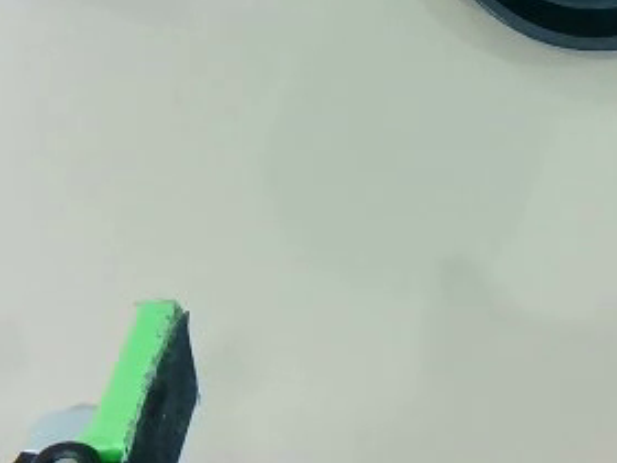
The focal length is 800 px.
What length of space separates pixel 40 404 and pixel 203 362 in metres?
0.078

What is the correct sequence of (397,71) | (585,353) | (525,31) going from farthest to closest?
(585,353)
(397,71)
(525,31)

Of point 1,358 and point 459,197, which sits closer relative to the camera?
point 459,197

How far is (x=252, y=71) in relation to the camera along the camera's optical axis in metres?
0.283

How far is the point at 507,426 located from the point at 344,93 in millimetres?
150

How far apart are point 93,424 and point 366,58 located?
201mm

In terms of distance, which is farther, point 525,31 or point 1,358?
point 1,358

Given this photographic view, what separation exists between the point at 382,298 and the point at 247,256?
53 millimetres

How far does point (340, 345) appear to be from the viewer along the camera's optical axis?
0.309m

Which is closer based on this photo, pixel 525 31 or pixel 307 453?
pixel 525 31

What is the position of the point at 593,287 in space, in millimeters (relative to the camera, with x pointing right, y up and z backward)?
(109, -23, -294)

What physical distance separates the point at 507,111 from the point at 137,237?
14.7cm

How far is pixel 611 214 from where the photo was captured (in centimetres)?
28.6

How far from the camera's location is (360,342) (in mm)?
308

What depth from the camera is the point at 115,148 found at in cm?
29.5

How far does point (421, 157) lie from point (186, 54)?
0.308ft

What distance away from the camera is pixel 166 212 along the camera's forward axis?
0.300m

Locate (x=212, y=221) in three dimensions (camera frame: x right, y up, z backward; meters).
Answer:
(-0.036, 0.003, -0.300)

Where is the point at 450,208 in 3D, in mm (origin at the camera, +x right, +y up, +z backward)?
(52, 8, -291)

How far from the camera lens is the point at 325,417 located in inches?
12.56

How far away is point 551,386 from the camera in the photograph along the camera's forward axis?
0.308m

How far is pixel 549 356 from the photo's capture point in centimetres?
30.4

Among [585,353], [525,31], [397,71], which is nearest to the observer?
[525,31]
